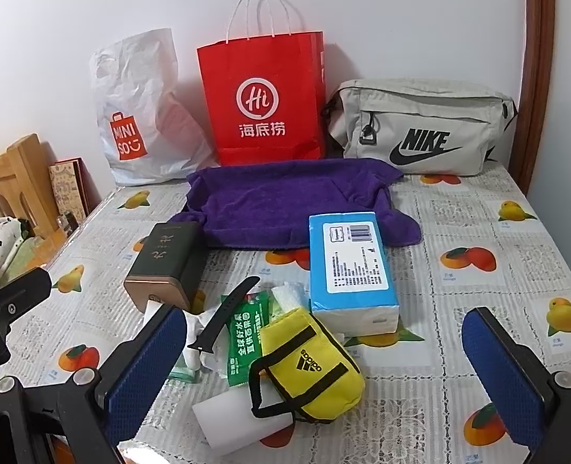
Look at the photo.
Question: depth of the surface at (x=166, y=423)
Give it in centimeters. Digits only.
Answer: 27.5

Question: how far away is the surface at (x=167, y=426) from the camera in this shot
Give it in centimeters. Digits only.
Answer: 27.3

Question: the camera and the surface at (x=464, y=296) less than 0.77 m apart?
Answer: yep

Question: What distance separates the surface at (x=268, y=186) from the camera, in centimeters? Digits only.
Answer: 60.7

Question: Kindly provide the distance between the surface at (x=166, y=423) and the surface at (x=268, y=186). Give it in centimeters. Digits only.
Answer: 44.4

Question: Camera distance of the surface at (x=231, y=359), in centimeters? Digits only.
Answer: 29.6

